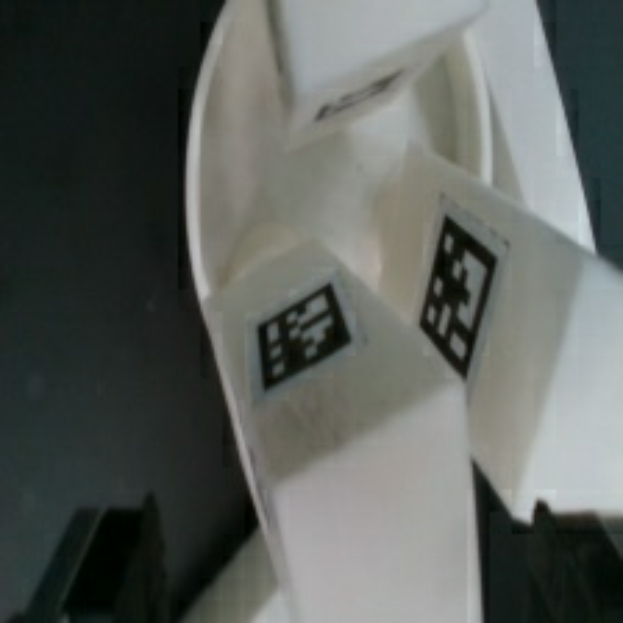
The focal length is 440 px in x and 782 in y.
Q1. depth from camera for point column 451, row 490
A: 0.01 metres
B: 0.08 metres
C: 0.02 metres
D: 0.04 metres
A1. B: 0.08 metres

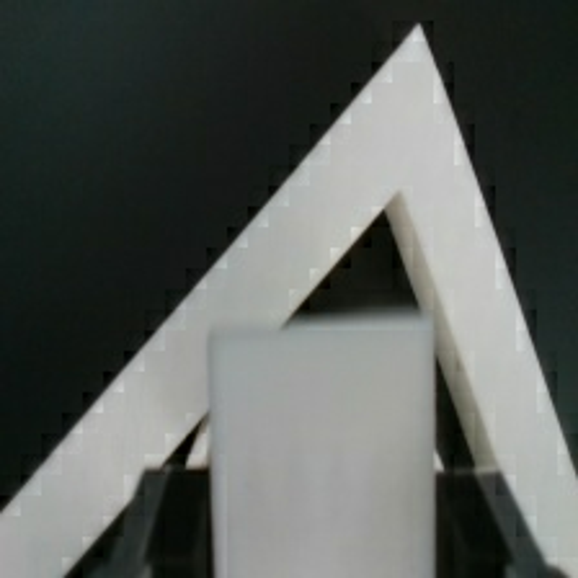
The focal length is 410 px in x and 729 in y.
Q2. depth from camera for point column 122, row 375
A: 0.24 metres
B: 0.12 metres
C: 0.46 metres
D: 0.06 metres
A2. B: 0.12 metres

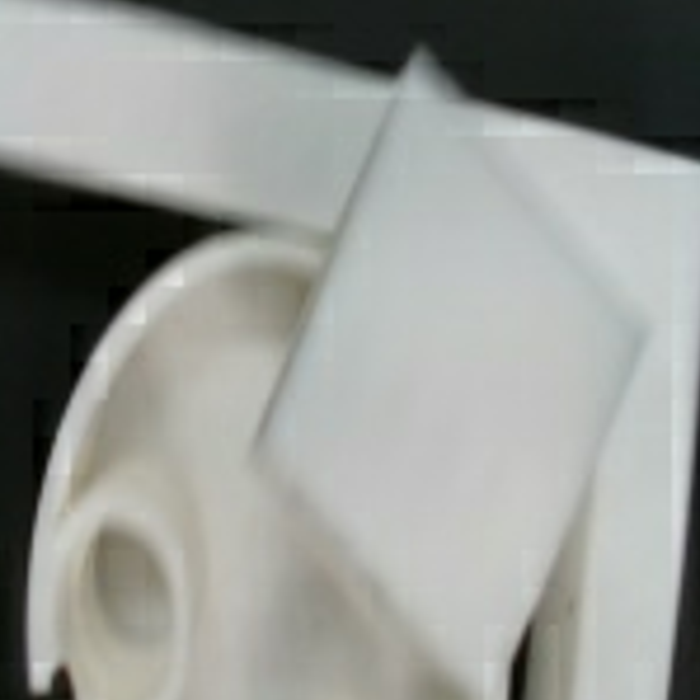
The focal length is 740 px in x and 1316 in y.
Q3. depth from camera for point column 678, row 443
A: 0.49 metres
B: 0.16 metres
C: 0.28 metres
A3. B: 0.16 metres

